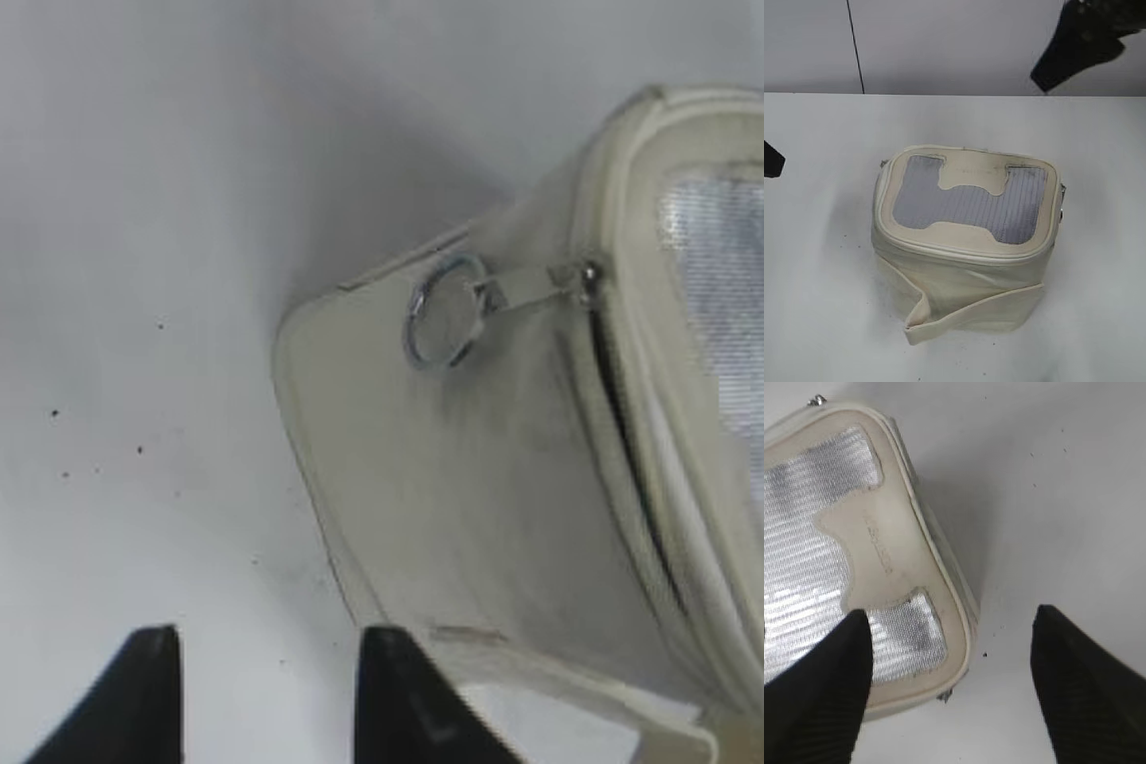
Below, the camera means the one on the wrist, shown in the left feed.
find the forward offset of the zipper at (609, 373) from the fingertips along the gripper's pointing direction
0.084 meters
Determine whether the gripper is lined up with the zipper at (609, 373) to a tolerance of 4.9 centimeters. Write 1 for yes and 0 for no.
0
